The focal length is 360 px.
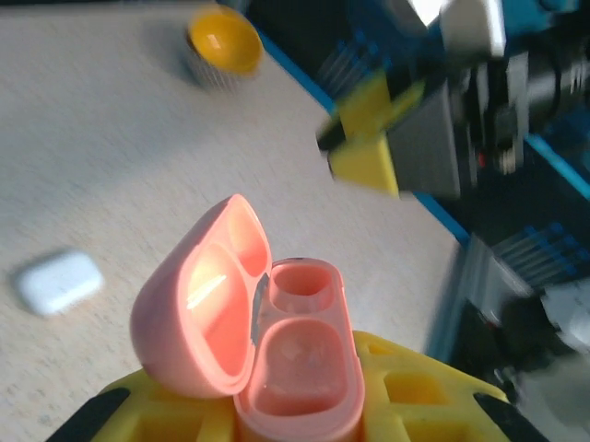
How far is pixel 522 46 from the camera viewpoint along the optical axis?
19.6cm

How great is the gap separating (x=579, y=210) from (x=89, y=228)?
78.9 centimetres

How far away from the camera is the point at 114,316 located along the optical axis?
1.067ft

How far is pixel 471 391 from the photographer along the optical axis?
61 mm

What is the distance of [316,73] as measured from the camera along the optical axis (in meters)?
0.780

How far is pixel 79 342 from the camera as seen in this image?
300 mm

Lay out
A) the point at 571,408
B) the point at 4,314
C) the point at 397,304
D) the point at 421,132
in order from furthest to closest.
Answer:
the point at 571,408, the point at 397,304, the point at 4,314, the point at 421,132

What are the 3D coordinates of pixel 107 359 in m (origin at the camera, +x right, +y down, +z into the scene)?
(-0.160, 0.119, 0.304)

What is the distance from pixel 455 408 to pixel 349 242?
0.496m

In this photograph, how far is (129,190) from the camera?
15.85 inches

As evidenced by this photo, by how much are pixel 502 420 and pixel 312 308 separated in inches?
1.59

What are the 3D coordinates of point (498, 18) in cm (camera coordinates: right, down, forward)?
(10.4, -10.3, 18.1)

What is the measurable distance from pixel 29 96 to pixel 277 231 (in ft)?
1.079

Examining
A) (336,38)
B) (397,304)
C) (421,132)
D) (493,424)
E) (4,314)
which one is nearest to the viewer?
(493,424)

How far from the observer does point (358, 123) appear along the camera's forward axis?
9.55 inches

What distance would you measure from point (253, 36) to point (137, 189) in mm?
314

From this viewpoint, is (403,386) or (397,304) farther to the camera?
(397,304)

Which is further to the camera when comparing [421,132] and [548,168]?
[548,168]

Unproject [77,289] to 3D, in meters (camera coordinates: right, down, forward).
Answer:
(-0.186, 0.059, 0.304)

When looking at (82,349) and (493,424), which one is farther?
(82,349)

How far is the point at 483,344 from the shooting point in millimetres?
506

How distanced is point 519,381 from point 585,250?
32.1 cm

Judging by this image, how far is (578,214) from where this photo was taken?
0.659 m
